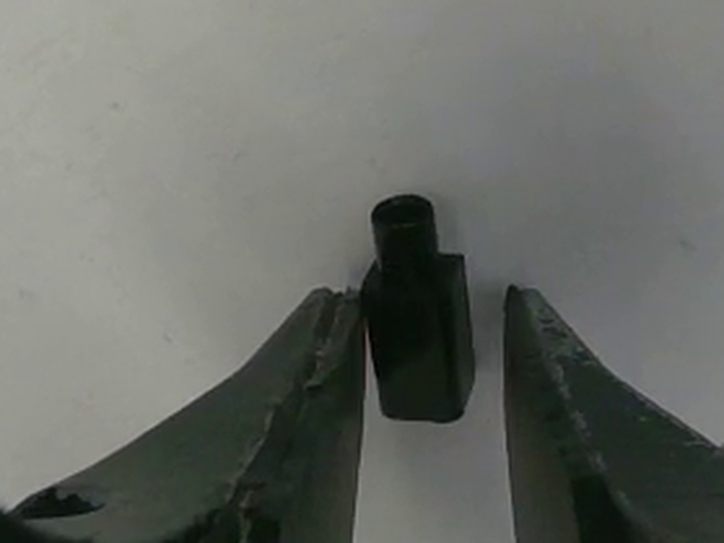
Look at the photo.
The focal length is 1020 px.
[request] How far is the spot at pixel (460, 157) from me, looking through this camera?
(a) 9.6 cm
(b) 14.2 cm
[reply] (b) 14.2 cm
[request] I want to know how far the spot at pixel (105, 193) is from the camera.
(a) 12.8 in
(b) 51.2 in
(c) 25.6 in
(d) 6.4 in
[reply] (d) 6.4 in
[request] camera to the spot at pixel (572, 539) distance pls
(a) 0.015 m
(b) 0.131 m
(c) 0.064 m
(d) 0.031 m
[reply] (c) 0.064 m
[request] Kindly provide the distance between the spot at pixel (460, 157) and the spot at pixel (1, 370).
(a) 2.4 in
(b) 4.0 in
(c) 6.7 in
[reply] (b) 4.0 in
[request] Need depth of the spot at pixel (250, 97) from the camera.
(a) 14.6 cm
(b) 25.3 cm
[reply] (a) 14.6 cm
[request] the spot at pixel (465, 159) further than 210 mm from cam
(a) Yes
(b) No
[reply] (b) No
